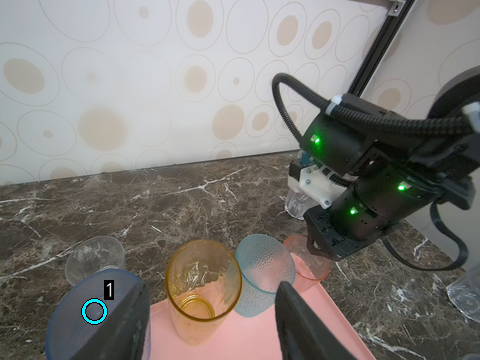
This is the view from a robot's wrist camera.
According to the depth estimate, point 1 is 20.2 centimeters from the camera.
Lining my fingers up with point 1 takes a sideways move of 11.6 centimeters left.
